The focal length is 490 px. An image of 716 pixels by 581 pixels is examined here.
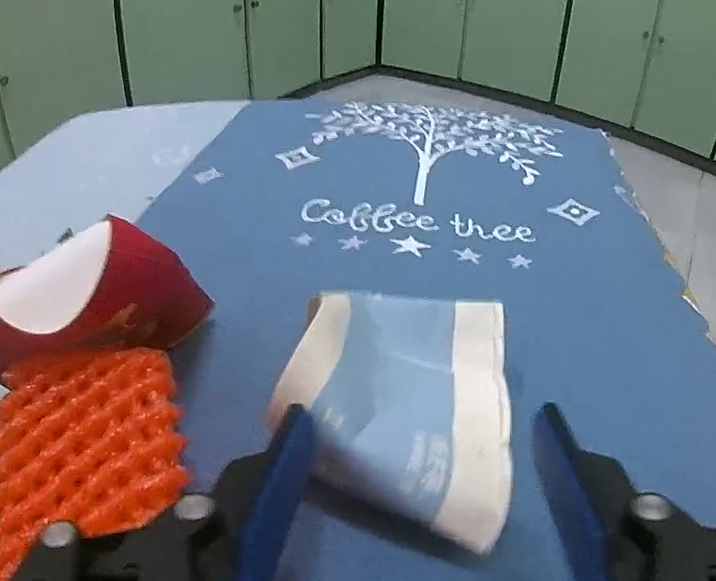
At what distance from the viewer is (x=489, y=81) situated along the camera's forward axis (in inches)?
78.98

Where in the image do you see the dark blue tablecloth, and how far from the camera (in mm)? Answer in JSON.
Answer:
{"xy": [572, 340], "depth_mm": 195}

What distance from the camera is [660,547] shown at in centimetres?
5.7

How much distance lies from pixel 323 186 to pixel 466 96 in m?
1.99

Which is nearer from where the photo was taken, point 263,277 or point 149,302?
point 149,302

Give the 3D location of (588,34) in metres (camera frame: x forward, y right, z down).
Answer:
(1.599, 0.896, -1.057)

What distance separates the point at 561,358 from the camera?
18.6cm

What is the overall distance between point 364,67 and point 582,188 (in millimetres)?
2234

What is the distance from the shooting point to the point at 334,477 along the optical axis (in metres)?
0.13

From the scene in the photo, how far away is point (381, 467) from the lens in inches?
4.94

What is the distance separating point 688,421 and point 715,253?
1324 mm

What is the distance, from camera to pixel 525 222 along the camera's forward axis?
0.26 meters

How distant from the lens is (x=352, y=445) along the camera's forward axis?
128 mm

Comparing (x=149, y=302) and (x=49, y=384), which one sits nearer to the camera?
(x=49, y=384)

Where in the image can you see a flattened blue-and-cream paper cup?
[412,402]

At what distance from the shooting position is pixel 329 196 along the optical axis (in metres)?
0.29

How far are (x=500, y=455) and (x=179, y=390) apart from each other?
0.12 meters

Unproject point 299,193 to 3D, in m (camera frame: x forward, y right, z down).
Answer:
(0.291, -0.036, -0.059)

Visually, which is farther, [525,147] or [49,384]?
[525,147]
